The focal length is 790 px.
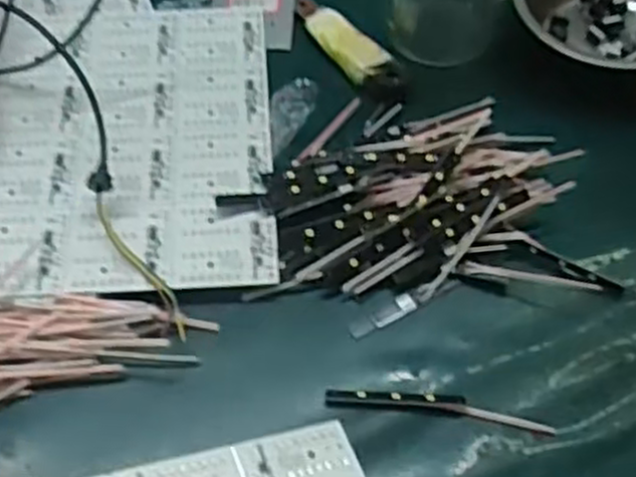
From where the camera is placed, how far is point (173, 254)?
0.424 m

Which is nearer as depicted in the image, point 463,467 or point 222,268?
point 463,467

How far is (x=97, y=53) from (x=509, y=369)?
32.6 centimetres

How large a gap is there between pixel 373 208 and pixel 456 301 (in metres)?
0.068

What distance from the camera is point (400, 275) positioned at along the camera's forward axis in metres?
0.427

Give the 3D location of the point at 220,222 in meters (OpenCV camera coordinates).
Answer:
(-0.054, -0.009, 0.437)

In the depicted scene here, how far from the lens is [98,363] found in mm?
389

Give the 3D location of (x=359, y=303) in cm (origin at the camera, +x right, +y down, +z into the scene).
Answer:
(2.2, 3.5, 42.5)

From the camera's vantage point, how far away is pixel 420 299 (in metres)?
0.425

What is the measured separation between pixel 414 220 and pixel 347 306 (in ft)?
0.195

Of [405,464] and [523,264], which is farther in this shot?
[523,264]

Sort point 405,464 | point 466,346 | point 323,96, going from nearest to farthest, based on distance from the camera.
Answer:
point 405,464
point 466,346
point 323,96

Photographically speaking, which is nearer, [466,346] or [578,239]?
[466,346]

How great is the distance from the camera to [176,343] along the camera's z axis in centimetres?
39.7

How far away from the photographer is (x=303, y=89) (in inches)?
18.49

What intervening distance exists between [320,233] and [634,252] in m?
0.181

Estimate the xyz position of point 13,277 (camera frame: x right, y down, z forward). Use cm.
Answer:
(-16.1, 2.1, 40.9)

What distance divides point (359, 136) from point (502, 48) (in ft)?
0.418

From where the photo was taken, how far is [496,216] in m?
0.432

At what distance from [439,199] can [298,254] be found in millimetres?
83

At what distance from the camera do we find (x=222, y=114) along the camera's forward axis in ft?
1.596

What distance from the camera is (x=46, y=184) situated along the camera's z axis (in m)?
0.449

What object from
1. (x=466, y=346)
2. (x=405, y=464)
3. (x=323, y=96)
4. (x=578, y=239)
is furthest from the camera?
(x=323, y=96)
